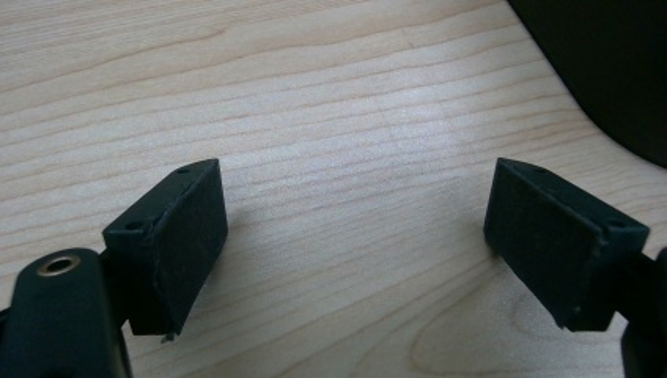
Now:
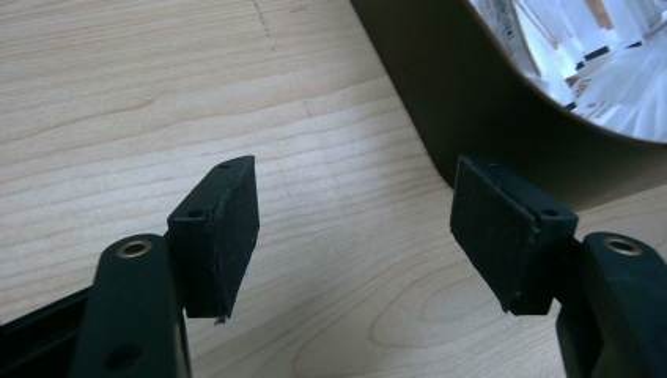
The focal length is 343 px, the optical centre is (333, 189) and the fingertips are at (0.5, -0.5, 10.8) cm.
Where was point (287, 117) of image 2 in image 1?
[383, 48]
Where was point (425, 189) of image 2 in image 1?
[570, 136]
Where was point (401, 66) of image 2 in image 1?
out of view
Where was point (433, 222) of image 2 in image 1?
[586, 178]
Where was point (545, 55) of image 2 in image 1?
out of view
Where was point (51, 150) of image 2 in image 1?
[111, 83]
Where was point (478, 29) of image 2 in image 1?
out of view
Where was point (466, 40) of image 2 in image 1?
out of view
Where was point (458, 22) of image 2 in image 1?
out of view
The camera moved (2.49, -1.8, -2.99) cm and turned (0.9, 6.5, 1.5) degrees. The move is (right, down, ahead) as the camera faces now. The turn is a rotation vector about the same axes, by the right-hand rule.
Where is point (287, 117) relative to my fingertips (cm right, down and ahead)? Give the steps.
Match in image 1: (383, 48)
Lens distortion: small
With the camera's turn undone = (383, 48) rotated by (-0.9, -6.5, -1.5) degrees = (340, 55)
Parallax in y = 55 − 117 = -62 px
Pixels from centre = 55 − 189 = -134 px
Depth = (focal length × move down − pixels from centre × move ahead) ÷ parallax = (343 × (-1.8) − (-134) × (-2.99)) ÷ (-62) = (-617.4 − 400.66) ÷ (-62) = -1018.06 ÷ (-62) = 16.4 cm
Right of the camera = (x − centre x) × depth ÷ focal length = (287 − 333) × 16.4 ÷ 343 = -2.2 cm
Down from the camera = (y − centre y) × depth ÷ focal length = (117 − 189) × 16.4 ÷ 343 = -3.4 cm
From the fingertips = (right, down, depth) − fingertips = (-2.2, -3.4, 16.4) − (0.5, -0.5, 10.8) = (-2.7, -2.9, 5.6) cm
Between the fingers? no
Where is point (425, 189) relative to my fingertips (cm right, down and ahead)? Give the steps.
Match in image 1: (570, 136)
Lens distortion: small
With the camera's turn undone = (570, 136) rotated by (-0.9, -6.5, -1.5) degrees = (515, 140)
Parallax in x = 515 − 425 = 90 px
Pixels from centre = 515 − 333 = 182 px
Depth = (focal length × move right − pixels from centre × move ahead) ÷ parallax = (343 × 2.49 − 182 × (-2.99)) ÷ 90 = (854.07 − (-544.18)) ÷ 90 = 1398.25 ÷ 90 = 15.5 cm
Right of the camera = (x − centre x) × depth ÷ focal length = (425 − 333) × 15.5 ÷ 343 = 4.2 cm
Down from the camera = (y − centre y) × depth ÷ focal length = (189 − 189) × 15.5 ÷ 343 = 0.0 cm
From the fingertips = (right, down, depth) − fingertips = (4.2, 0.0, 15.5) − (0.5, -0.5, 10.8) = (3.7, 0.5, 4.7) cm
Between the fingers? no
